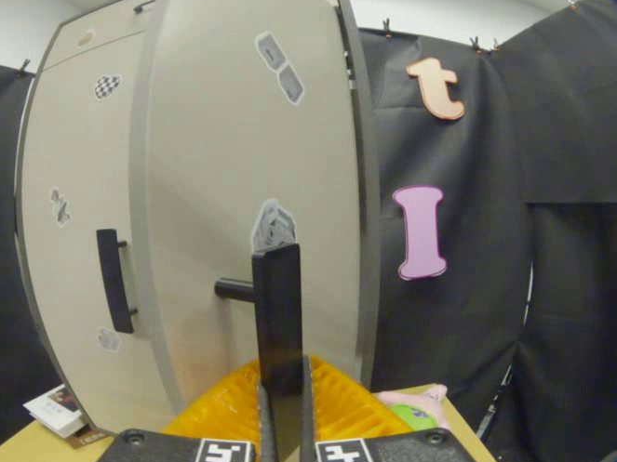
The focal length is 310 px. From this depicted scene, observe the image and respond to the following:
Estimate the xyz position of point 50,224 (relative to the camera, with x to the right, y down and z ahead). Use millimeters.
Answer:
(-373, -17, 315)

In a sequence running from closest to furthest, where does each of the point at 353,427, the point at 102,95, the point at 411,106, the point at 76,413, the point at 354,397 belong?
the point at 353,427 < the point at 354,397 < the point at 102,95 < the point at 76,413 < the point at 411,106

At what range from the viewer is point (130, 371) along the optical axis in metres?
0.340

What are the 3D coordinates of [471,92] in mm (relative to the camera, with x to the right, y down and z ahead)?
(606, -578, 866)

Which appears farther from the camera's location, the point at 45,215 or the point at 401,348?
the point at 401,348

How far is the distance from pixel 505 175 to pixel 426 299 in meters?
0.575

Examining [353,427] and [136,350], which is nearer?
[353,427]

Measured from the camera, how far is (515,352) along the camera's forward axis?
89.7 centimetres

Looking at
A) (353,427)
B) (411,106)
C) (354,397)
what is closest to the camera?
(353,427)

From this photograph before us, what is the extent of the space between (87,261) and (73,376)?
274mm

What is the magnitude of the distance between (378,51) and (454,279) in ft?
3.102

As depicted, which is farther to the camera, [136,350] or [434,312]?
[434,312]

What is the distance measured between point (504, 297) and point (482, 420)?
2.440 feet

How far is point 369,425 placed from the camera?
81 millimetres

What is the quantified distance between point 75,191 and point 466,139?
1057mm

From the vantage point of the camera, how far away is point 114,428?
0.359 meters

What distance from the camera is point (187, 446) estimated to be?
5.8 centimetres

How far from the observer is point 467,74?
34.16 inches

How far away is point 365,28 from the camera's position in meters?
0.893

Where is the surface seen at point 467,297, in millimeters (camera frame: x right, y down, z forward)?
(555, 249, 906)

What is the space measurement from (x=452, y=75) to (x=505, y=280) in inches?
33.73

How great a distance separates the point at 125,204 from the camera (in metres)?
0.317

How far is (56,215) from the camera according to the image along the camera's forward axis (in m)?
0.314
